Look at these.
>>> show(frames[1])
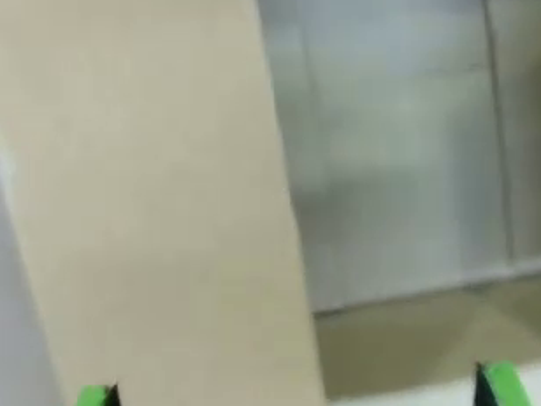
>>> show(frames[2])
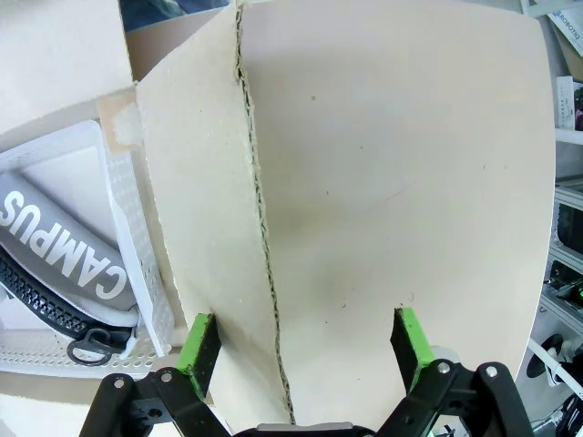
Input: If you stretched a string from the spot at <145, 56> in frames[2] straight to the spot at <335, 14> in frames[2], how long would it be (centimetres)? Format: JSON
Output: {"answer_cm": 16.9}
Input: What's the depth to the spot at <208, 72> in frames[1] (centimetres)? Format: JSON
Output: {"answer_cm": 19.4}
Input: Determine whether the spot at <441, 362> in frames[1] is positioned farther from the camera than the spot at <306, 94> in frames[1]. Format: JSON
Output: {"answer": false}
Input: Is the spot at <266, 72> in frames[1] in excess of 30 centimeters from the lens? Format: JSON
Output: {"answer": false}
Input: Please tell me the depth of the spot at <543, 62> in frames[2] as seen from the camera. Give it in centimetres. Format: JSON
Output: {"answer_cm": 23.2}
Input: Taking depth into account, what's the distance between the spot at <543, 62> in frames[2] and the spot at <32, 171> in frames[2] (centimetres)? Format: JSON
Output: {"answer_cm": 54.3}
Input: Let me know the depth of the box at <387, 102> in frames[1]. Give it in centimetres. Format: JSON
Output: {"answer_cm": 33.1}
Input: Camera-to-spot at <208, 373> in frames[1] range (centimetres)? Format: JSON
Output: {"answer_cm": 22.2}
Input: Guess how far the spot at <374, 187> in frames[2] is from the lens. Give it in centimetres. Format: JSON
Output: {"answer_cm": 27.6}
